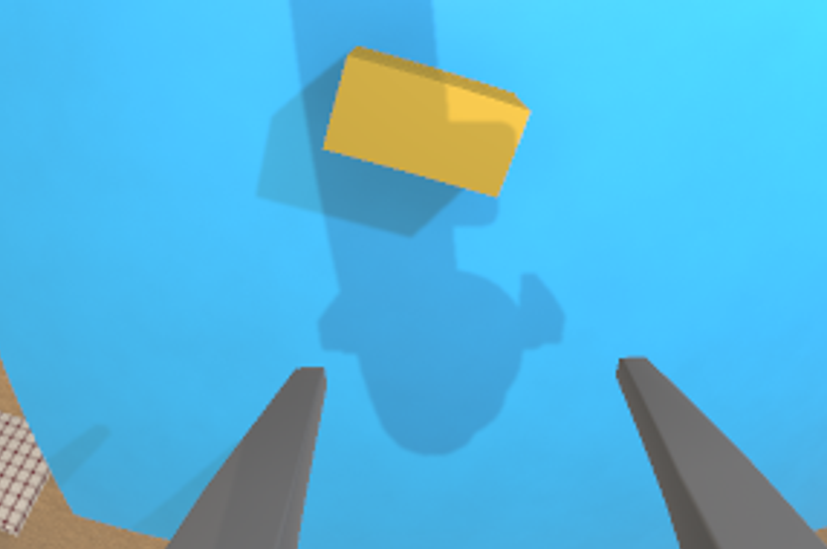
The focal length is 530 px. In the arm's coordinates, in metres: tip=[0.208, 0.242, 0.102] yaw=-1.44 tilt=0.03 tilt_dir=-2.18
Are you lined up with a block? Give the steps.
Block: at (426, 122)
Where the gripper would land: (443, 180)
Gap right in the image ≈ -0.008 m
Gap up in the image ≈ 0.033 m
Image right, in the arm's axes = (cos(yaw), sin(yaw)) = (cos(-1.44), sin(-1.44)) = (0.130, -0.991)
Image up, in the arm's axes = (-sin(yaw), cos(yaw)) = (0.991, 0.130)
Move = gap right × image right + gap up × image up = -0.008 × (0.130, -0.991) + 0.033 × (0.991, 0.130) = (0.032, 0.012) m
Target = tip + move = (0.208, 0.242) + (0.032, 0.012) = (0.240, 0.254) m
Distance to move = √(0.032² + 0.012²) = 0.034 m
Lined up (within 0.02 m)? 0.034 ≥ 0.02, so no
